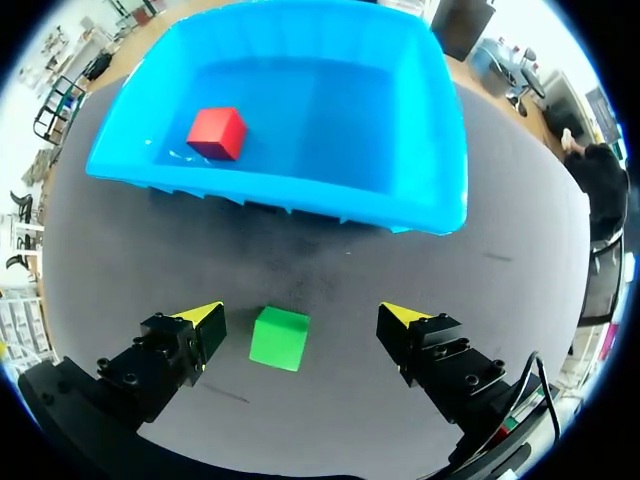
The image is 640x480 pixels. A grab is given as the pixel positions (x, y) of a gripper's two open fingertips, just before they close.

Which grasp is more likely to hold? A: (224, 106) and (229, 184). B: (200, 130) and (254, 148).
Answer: B

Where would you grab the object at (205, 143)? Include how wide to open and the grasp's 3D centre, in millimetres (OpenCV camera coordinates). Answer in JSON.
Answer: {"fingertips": [[229, 171], [250, 115]], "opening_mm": 50, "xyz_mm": [-51, -68, 142]}

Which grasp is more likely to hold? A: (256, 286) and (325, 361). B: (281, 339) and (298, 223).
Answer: A

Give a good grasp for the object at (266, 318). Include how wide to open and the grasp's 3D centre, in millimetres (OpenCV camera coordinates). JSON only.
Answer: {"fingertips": [[246, 322], [322, 341]], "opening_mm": 53, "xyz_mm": [-17, 67, 130]}

